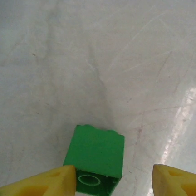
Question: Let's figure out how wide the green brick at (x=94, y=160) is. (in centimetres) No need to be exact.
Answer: ~3 cm

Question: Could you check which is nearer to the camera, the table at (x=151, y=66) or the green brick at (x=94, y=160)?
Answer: the green brick

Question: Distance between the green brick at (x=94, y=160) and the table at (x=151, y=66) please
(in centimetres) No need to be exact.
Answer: ~8 cm

